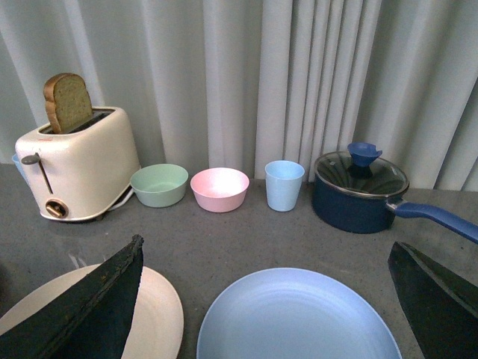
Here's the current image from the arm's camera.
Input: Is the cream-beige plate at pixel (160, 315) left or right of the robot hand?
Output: left
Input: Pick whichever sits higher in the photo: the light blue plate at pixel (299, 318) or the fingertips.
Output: The fingertips
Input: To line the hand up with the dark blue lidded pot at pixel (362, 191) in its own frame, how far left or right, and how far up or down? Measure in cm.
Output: right: 19.5, then down: 18.8
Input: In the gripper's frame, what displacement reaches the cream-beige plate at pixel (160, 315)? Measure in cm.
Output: left: 10.7, then down: 25.9, then forward: 16.2
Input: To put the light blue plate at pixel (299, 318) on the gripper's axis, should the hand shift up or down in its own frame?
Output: down
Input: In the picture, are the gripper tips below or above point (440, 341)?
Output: Above
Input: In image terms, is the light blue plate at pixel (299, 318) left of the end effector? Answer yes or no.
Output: No
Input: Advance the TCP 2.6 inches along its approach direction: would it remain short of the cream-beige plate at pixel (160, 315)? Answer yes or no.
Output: Yes
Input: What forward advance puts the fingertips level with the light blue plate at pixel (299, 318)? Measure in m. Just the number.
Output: 0.167
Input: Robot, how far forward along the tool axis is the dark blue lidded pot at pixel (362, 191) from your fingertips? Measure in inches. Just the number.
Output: 13.5
